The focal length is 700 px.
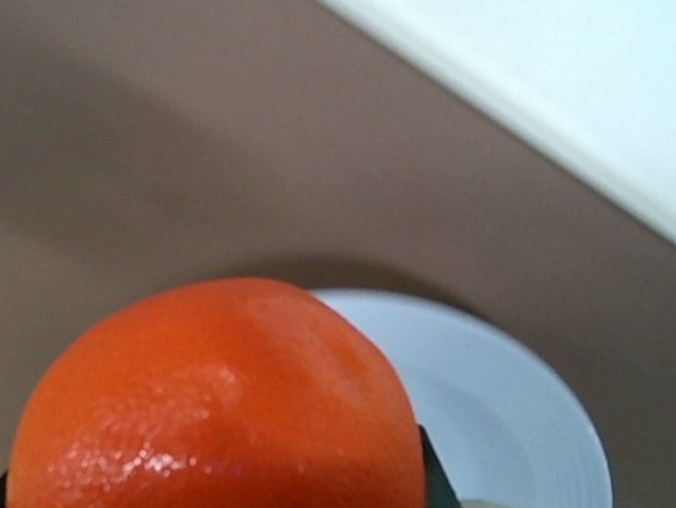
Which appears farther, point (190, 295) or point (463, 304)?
point (463, 304)

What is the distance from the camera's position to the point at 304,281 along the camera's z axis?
11.85 inches

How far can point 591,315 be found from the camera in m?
0.31

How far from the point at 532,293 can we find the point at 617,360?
0.162 feet

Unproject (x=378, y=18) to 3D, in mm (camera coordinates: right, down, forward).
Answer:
(15, -86, 255)

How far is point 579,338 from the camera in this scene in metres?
0.31

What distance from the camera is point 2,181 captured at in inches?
11.21

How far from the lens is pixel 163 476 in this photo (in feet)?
0.34

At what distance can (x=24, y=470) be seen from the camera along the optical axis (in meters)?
0.11

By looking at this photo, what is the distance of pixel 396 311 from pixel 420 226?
0.04 m

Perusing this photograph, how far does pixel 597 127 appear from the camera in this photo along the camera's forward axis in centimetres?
27.1

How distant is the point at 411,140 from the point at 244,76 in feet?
0.23

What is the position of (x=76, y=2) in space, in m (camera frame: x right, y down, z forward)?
(-0.100, -0.097, 0.257)

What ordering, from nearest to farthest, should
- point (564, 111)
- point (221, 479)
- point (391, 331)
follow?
point (221, 479), point (564, 111), point (391, 331)

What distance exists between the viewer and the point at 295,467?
107 millimetres

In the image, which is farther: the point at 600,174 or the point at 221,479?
the point at 600,174

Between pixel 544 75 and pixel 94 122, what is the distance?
176 mm

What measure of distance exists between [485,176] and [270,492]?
7.93 inches

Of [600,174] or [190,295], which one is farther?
[600,174]

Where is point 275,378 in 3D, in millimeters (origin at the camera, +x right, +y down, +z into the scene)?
(-10, 20, 112)

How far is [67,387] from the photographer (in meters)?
0.12

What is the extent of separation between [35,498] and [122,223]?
0.20m

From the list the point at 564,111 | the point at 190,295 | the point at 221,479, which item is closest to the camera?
the point at 221,479
